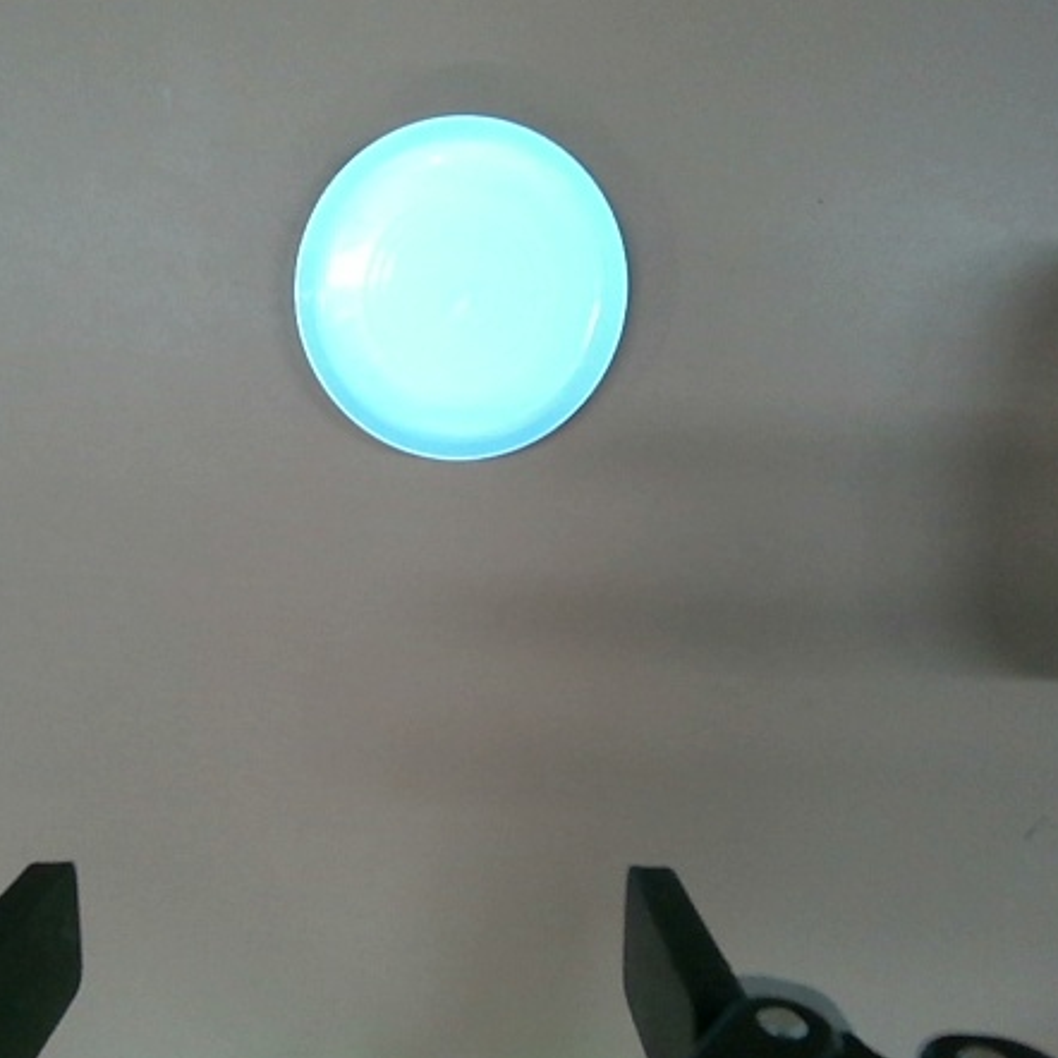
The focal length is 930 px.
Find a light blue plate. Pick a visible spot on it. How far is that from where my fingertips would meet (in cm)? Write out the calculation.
Where the fingertips would meet: at (351, 919), depth ≈ 16.4 cm
Light blue plate: at (463, 252), depth ≈ 52.5 cm
Ahead = object depth - fingertip depth = 52.5 - 16.4 = 36.1 cm
Right of the fingertips ≈ 4.1 cm
Down from the fingertips ≈ -24.1 cm
Total distance = √(ahead² + right² + down²) = √(36.1² + 4.1² + (-24.1)²) = 43.6 cm
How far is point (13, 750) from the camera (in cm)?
62.2
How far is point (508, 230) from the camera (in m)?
0.520
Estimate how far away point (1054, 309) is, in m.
0.520
